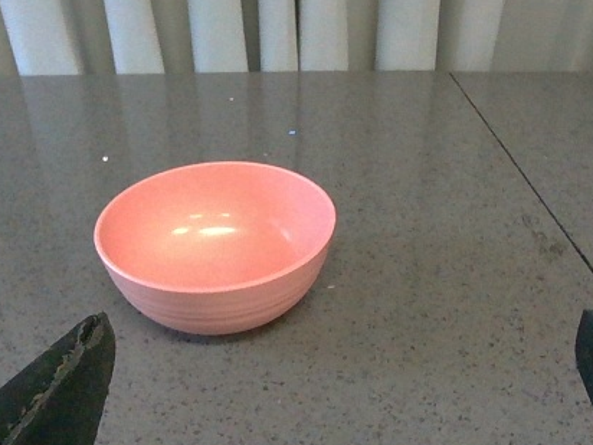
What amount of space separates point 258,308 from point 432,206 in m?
0.199

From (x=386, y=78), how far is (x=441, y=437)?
0.493 m

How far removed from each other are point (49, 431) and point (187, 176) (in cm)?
31.0

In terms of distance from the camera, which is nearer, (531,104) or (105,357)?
(105,357)

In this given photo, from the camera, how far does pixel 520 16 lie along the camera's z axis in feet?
2.307

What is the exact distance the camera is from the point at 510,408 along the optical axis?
28.3cm

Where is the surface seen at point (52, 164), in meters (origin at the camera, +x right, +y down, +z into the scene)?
(-0.218, -0.051, 0.502)

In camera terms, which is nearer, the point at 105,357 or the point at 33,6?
the point at 105,357

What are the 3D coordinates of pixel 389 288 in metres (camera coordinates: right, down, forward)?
(0.057, 0.041, 0.358)

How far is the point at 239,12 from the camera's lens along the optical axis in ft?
2.223

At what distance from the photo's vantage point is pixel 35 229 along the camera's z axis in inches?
16.35

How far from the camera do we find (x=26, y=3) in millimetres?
659

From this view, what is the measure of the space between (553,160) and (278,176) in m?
0.273

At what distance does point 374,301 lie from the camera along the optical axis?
0.349 m

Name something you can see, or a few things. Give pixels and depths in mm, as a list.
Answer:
- bowl (213, 245): 389 mm

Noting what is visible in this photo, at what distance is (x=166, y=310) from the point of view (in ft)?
0.957

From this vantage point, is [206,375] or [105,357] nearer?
[105,357]

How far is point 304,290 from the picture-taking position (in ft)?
1.026
